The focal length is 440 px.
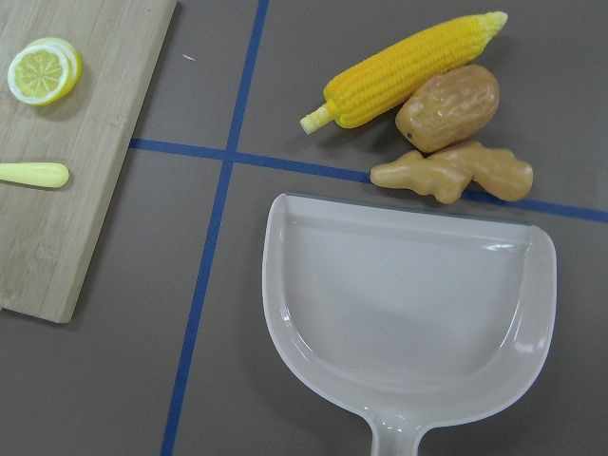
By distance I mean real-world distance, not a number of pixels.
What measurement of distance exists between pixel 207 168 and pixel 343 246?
5.80 inches

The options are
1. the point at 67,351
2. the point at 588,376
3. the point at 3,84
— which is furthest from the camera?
the point at 3,84

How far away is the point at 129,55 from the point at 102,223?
16.4 cm

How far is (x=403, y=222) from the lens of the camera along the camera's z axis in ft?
1.270

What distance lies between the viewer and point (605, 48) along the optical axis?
399 millimetres

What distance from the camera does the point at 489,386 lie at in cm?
34.6

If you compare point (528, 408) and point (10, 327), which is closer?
point (528, 408)

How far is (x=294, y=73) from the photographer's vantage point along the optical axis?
424mm

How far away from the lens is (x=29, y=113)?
0.422 meters

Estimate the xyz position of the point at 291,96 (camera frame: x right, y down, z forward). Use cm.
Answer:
(-1.3, -12.8, 42.0)

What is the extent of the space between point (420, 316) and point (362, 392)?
0.080 metres

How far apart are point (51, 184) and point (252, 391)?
0.866 feet

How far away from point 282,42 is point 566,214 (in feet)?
0.995

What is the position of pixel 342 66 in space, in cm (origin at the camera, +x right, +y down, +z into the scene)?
(3.6, -15.5, 42.0)

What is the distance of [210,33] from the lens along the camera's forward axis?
0.439 m

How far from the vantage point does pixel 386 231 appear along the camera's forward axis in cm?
38.8

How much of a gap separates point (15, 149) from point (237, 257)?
0.239 m

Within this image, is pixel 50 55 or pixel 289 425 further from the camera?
pixel 50 55

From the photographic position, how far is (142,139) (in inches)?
16.74

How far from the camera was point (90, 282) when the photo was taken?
0.408 m

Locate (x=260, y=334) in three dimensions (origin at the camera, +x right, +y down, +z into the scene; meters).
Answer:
(-0.038, 0.091, 0.387)

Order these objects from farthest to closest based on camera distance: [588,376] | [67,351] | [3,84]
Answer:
1. [3,84]
2. [67,351]
3. [588,376]
